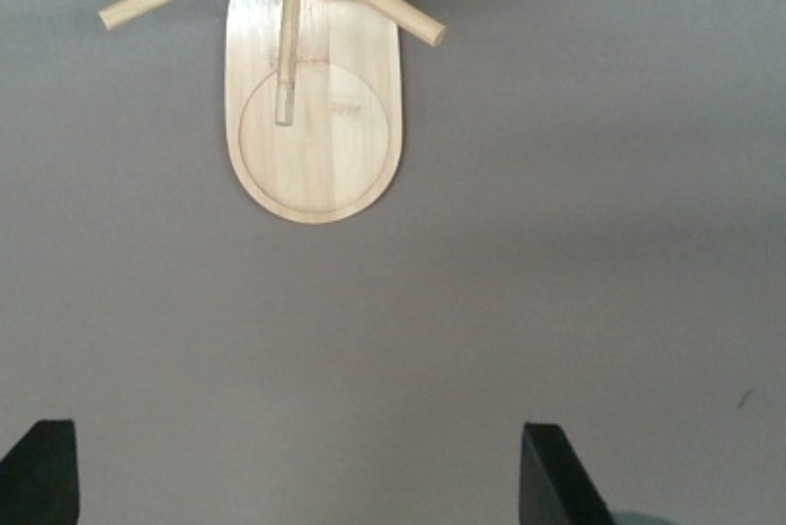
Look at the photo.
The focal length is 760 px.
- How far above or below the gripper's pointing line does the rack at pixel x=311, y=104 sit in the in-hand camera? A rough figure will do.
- Up 85 mm
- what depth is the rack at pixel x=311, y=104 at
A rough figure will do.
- 589 mm
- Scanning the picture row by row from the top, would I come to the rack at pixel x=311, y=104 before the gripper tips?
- Yes
